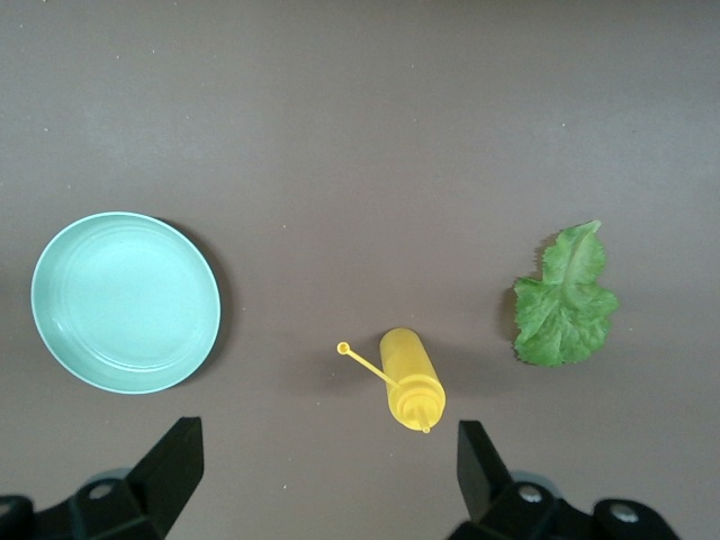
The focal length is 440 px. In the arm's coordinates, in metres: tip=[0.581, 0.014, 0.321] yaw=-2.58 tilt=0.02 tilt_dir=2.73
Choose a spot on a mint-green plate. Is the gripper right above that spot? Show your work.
Mint-green plate: pixel (126, 298)
Spot straight below the gripper: (347, 287)
Error right in the image ≈ -0.243 m
Error up in the image ≈ -0.009 m
Image right, in the arm's axes = (cos(yaw), sin(yaw)) = (cos(-2.58), sin(-2.58)) = (-0.846, -0.533)
Image up, in the arm's axes = (-sin(yaw), cos(yaw)) = (0.533, -0.846)
Move = error right × image right + error up × image up = -0.243 × (-0.846, -0.533) + (-0.009) × (0.533, -0.846) = (0.201, 0.137) m
New position = tip + move = (0.581, 0.014) + (0.201, 0.137) = (0.782, 0.151) m
Distance to move = √(0.201² + 0.137²) = 0.243 m
Lined up (within 0.02 m)? 0.243 ≥ 0.02, so no
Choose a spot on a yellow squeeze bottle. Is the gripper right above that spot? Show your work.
Yellow squeeze bottle: pixel (416, 394)
Spot straight below the gripper: (347, 287)
Error right in the image ≈ 0.057 m
Error up in the image ≈ -0.063 m
Image right, in the arm's axes = (cos(yaw), sin(yaw)) = (cos(-2.58), sin(-2.58)) = (-0.846, -0.533)
Image up, in the arm's axes = (-sin(yaw), cos(yaw)) = (0.533, -0.846)
Move = error right × image right + error up × image up = 0.057 × (-0.846, -0.533) + (-0.063) × (0.533, -0.846) = (-0.082, 0.023) m
New position = tip + move = (0.581, 0.014) + (-0.082, 0.023) = (0.499, 0.037) m
Distance to move = √((-0.082)² + 0.023²) = 0.085 m
Lined up (within 0.02 m)? 0.085 ≥ 0.02, so no
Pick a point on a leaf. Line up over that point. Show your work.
Leaf: pixel (564, 309)
Spot straight below the gripper: (347, 287)
Error right in the image ≈ 0.239 m
Error up in the image ≈ -0.026 m
Image right, in the arm's axes = (cos(yaw), sin(yaw)) = (cos(-2.58), sin(-2.58)) = (-0.846, -0.533)
Image up, in the arm's axes = (-sin(yaw), cos(yaw)) = (0.533, -0.846)
Move = error right × image right + error up × image up = 0.239 × (-0.846, -0.533) + (-0.026) × (0.533, -0.846) = (-0.216, -0.105) m
New position = tip + move = (0.581, 0.014) + (-0.216, -0.105) = (0.365, -0.091) m
Distance to move = √((-0.216)² + (-0.105)²) = 0.240 m
Lined up before the move (within 0.02 m)? 0.240 ≥ 0.02, so no
